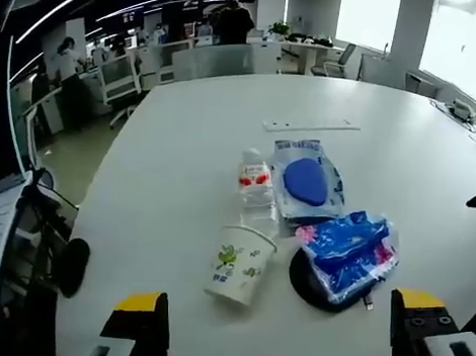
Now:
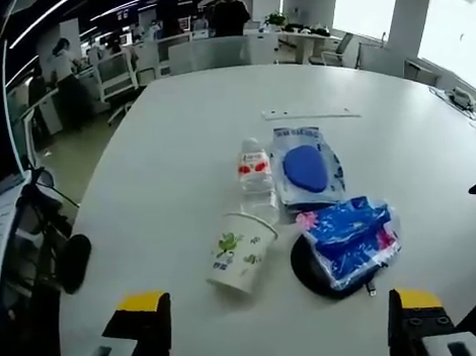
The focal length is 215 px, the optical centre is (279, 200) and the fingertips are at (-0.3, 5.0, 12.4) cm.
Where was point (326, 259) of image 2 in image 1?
[324, 273]
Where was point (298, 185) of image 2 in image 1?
[298, 198]
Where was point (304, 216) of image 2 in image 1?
[303, 230]
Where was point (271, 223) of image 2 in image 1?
[271, 236]
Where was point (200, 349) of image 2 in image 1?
out of view
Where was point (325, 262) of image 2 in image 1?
[323, 277]
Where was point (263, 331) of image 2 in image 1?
[261, 342]
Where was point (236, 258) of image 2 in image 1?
[236, 271]
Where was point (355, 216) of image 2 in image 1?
[354, 231]
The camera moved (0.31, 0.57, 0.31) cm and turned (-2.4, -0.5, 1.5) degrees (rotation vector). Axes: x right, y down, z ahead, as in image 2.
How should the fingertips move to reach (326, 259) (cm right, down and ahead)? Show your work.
Match in image 1: (324, 273)
Lens distortion: small
Corrected for the turn = (324, 273) rotated by (2.4, 0.5, -1.5) degrees = (327, 262)
Parallax in y = 262 - 259 = 3 px, too small to triangulate
Estimated depth ~ 23.3 cm
Right of the camera ~ 5.3 cm
Down from the camera ~ 6.7 cm
Offset = (right, down, depth) - fingertips = (5.3, 6.7, 23.3) - (-0.3, 5.0, 12.4) = (5.6, 1.7, 10.9) cm
Between the fingers? no
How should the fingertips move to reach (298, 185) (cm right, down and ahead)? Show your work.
Match in image 1: (298, 198)
Lens distortion: small
Corrected for the turn = (298, 198) rotated by (2.4, 0.5, -1.5) degrees = (300, 188)
Parallax in y = 188 - 185 = 3 px, too small to triangulate
Estimated depth ~ 35.6 cm
Right of the camera = (x - centre x) * depth / focal length = (298 - 279) * 35.6 / 215 = 3.1 cm
Down from the camera = (y - centre y) * depth / focal length = (185 - 200) * 35.6 / 215 = -2.5 cm
Offset = (right, down, depth) - fingertips = (3.1, -2.5, 35.6) - (-0.3, 5.0, 12.4) = (3.4, -7.5, 23.2) cm
Between the fingers? no
